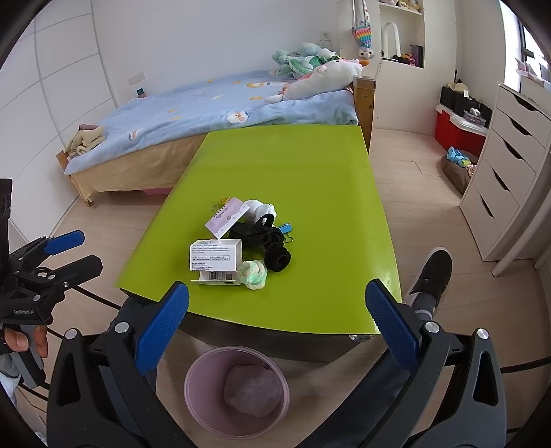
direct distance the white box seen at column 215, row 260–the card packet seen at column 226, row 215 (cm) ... 7.3
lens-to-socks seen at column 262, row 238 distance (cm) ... 27.1
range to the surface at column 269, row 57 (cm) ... 131.4
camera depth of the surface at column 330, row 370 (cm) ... 47.4
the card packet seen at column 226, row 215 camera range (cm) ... 30.2
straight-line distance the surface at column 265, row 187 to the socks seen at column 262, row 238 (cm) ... 16.9
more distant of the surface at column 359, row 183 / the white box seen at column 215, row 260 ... surface at column 359, row 183
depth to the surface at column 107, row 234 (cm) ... 99.0
